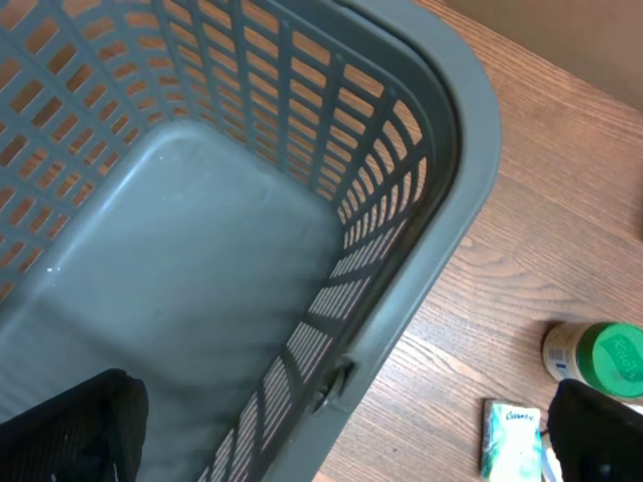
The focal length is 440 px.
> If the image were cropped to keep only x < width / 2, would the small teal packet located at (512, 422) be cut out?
yes
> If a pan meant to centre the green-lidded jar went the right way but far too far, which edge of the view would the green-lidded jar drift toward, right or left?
left
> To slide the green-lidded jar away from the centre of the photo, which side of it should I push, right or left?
left
